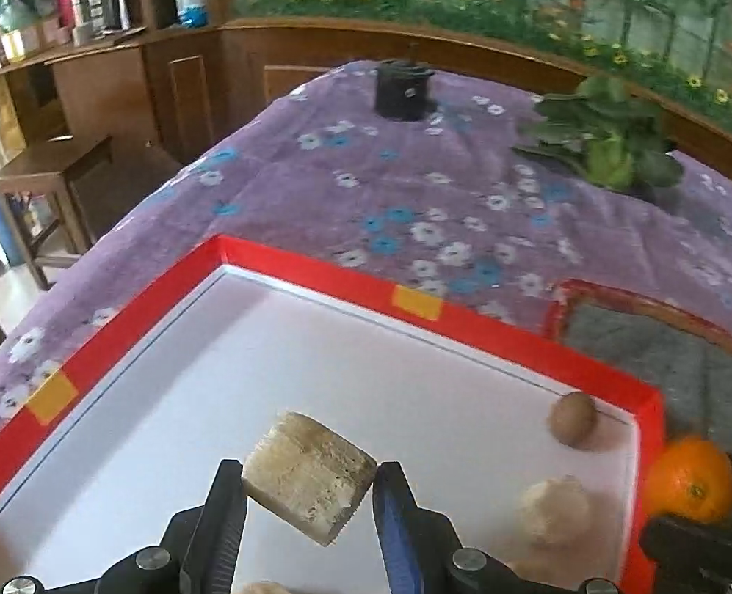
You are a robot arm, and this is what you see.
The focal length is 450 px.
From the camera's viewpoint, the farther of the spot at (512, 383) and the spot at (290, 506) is the spot at (512, 383).
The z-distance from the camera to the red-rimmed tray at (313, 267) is 0.240 meters.
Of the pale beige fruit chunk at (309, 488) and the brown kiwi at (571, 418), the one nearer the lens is the pale beige fruit chunk.
